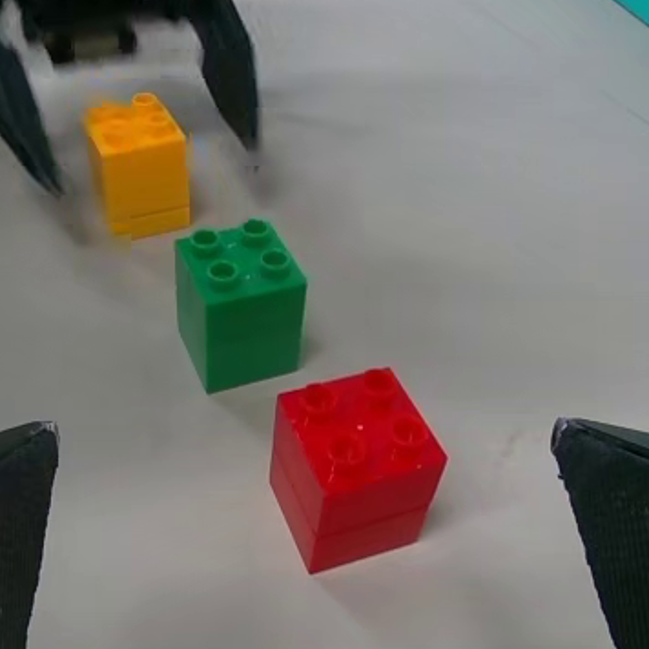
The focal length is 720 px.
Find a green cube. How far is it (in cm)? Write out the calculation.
Position in the image: (241, 307)
Endpoints: (229, 229), (256, 381)
Apparent size = √((256 − 229)² + (381 − 229)²) = 154 px
True size ≈ 4.5 cm
Distance from the camera = focal length × true size ÷ apparent size = 720 × 4.5 ÷ 154 = 21.0 cm
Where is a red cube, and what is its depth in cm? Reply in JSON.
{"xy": [358, 465], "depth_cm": 15.5}
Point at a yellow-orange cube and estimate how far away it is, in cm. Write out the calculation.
Position in the image: (139, 163)
Endpoints: (131, 100), (150, 235)
Apparent size = √((150 − 131)² + (235 − 100)²) = 136 px
True size ≈ 4.7 cm
Distance from the camera = focal length × true size ÷ apparent size = 720 × 4.7 ÷ 136 = 24.9 cm
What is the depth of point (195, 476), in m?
0.192
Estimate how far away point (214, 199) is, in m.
0.272
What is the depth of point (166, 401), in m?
0.209
